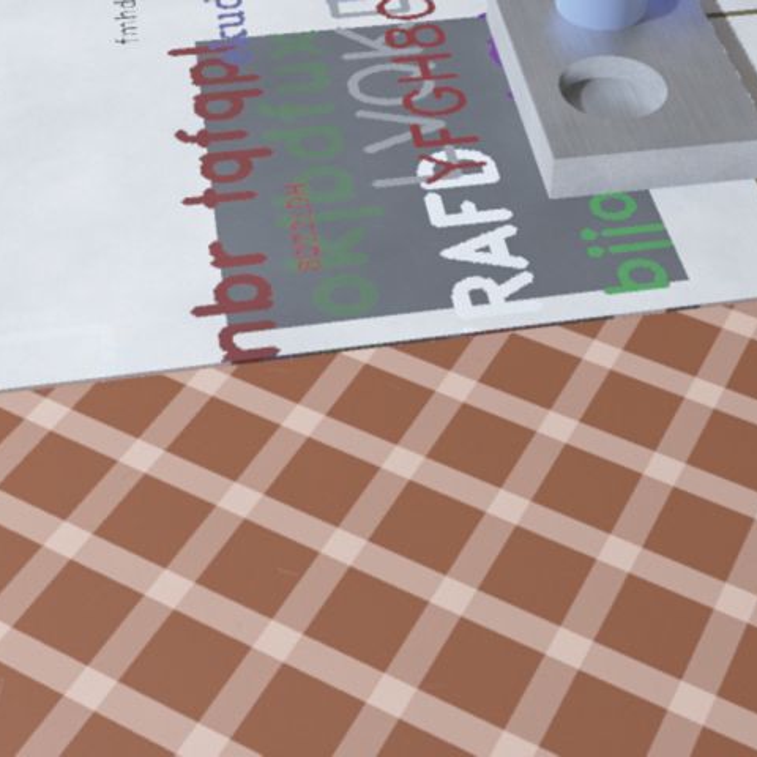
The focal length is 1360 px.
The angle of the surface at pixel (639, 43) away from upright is 90 degrees.
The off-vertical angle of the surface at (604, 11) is 0 degrees.
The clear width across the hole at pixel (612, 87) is 3.8 cm.
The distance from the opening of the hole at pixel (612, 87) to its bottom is 0.9 cm.
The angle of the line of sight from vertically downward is 43 degrees.
